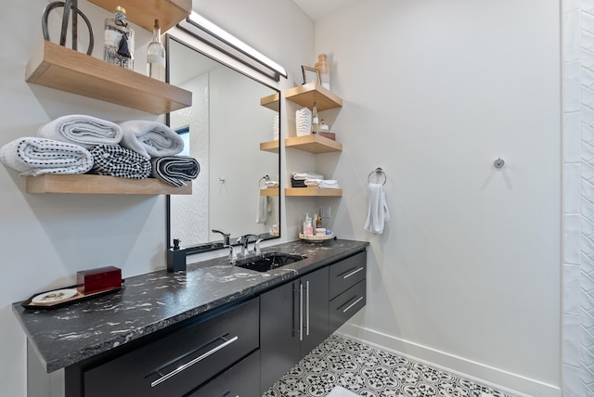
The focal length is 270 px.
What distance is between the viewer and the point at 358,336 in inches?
96.8

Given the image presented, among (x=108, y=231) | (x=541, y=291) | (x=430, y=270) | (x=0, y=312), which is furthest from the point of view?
(x=430, y=270)

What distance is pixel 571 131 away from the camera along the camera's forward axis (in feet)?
5.29

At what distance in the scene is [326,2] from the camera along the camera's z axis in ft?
8.15

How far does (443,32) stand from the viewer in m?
2.06

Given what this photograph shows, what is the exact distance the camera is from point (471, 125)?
6.35 ft

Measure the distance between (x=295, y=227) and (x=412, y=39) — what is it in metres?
1.82

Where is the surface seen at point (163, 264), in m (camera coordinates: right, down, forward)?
(-0.72, 0.36, 1.48)

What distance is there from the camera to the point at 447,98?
2033mm

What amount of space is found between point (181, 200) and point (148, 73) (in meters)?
0.68

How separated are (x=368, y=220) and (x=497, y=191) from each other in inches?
35.0

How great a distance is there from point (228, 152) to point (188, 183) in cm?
59

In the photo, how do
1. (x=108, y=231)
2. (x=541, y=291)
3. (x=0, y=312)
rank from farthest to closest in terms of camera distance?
(x=541, y=291) > (x=108, y=231) > (x=0, y=312)

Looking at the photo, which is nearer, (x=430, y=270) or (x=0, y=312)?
(x=0, y=312)

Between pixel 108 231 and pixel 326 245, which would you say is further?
pixel 326 245

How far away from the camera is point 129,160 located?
3.57 ft

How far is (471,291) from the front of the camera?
1.96 metres

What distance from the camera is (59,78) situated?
1.03 metres

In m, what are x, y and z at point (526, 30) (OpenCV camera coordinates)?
(1.48, -1.08, 1.76)

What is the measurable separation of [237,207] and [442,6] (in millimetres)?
2147

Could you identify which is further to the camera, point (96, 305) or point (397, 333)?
point (397, 333)

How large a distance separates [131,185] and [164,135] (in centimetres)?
27

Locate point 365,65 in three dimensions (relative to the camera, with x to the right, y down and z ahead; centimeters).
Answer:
(60, -118, 242)
